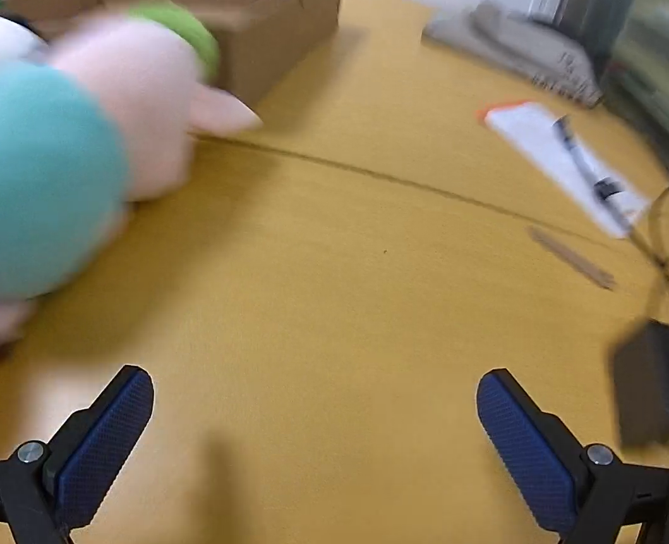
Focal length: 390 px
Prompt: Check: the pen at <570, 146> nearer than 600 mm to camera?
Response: Yes.

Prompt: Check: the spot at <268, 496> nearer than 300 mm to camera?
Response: Yes.

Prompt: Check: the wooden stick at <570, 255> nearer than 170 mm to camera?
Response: No.

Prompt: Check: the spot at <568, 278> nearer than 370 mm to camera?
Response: Yes.

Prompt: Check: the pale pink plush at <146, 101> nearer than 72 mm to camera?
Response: No.

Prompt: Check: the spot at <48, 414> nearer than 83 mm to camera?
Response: No.

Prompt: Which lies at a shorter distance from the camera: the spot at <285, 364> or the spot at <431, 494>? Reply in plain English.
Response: The spot at <431, 494> is nearer the lens.

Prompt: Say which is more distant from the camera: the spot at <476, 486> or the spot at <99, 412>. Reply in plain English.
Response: The spot at <476, 486> is more distant.

